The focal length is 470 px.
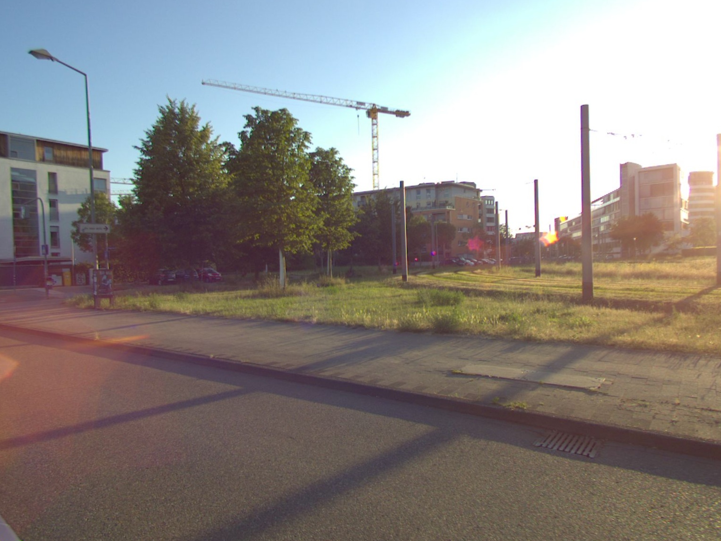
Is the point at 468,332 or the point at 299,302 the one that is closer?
the point at 468,332

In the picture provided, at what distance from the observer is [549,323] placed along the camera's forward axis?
1034 cm

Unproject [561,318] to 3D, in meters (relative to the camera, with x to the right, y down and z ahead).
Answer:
(4.93, 1.13, 11.73)

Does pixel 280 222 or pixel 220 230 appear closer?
pixel 280 222

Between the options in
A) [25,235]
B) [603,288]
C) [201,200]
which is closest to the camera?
[603,288]

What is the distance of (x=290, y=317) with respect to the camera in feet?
38.1

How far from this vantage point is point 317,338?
28.9 feet

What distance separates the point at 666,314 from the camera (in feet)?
39.9

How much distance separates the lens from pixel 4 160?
45.9 meters

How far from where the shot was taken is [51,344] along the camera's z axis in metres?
10.1

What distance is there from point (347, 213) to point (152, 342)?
1958 cm

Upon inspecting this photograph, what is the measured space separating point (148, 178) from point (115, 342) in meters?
18.3

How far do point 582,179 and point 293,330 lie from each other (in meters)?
11.4

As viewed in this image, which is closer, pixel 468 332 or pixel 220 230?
pixel 468 332

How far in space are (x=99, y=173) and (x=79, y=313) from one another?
43729 millimetres

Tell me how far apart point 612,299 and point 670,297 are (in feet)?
5.42

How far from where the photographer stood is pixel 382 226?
50374 mm

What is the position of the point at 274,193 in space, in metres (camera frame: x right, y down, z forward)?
(-3.67, -3.17, 19.92)

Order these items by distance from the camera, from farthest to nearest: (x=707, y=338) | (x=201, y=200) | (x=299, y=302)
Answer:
(x=201, y=200) → (x=299, y=302) → (x=707, y=338)

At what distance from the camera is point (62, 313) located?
15.9m

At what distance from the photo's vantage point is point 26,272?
40756 mm

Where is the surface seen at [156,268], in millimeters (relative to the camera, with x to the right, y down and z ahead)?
(-11662, -94, 26609)

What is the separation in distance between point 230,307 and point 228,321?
361 cm
